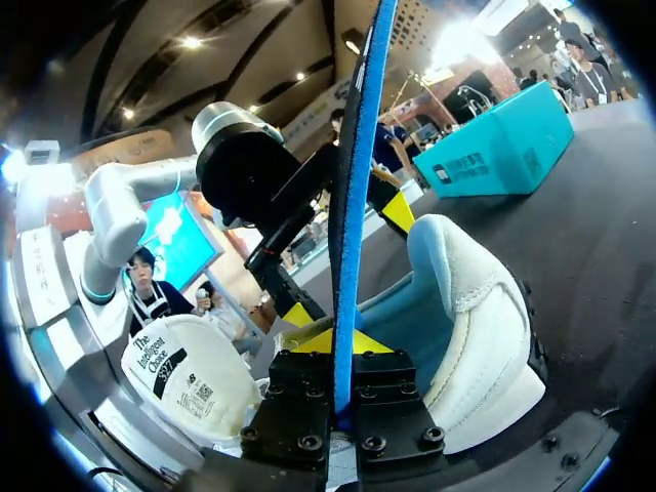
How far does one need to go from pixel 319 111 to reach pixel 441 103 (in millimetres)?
3684

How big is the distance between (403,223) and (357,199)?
82 mm

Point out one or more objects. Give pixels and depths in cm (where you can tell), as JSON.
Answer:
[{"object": "insole", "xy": [354, 174]}, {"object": "shoe", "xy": [472, 339], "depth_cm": 6.7}]

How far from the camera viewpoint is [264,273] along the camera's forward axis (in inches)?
6.88

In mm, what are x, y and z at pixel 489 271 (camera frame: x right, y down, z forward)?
(62, 8, 76)

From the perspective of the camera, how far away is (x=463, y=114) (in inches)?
178.06

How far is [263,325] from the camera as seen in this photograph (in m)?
1.738

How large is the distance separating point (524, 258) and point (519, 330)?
0.151 m

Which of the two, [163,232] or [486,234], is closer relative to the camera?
[486,234]

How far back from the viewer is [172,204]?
1.137 meters

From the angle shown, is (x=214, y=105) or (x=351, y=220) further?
(x=214, y=105)

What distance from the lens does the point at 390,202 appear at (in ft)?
0.455

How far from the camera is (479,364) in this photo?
0.064 m

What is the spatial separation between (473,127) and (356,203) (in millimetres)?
348

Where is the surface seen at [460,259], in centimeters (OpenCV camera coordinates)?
(5.0, 0.3, 8.1)

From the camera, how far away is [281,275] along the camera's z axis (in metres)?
0.170

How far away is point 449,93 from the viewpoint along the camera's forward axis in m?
4.410

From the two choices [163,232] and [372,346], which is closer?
[372,346]
